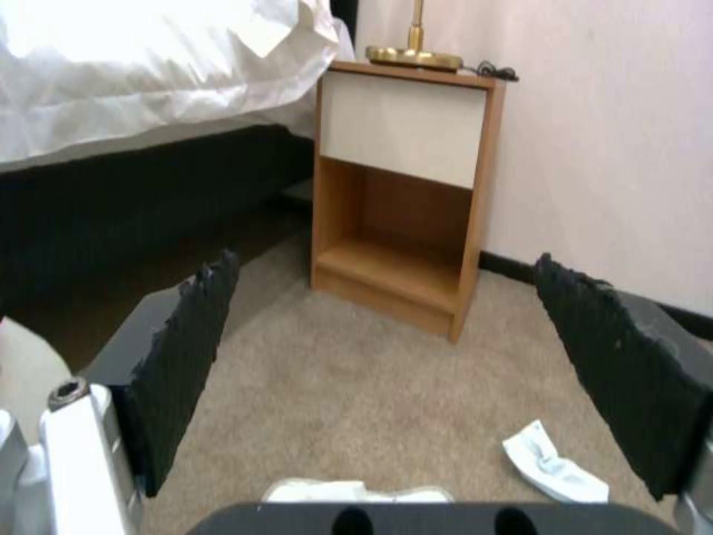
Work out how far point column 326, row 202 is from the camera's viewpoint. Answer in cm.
92.6 cm.
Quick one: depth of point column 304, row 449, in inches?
22.8 in.
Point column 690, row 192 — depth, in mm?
853 mm.
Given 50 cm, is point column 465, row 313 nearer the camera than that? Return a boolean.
False
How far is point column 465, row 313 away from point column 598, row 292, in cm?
81.4 cm.
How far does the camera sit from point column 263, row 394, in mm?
661 mm.
